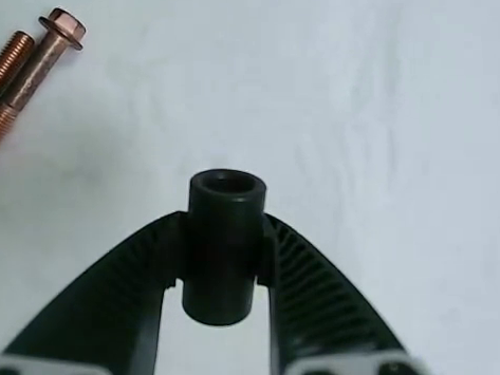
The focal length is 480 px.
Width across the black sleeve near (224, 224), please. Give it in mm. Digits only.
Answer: 22
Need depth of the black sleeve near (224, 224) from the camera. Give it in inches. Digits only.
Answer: 4.8
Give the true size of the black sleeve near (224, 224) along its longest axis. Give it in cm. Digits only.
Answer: 4.3
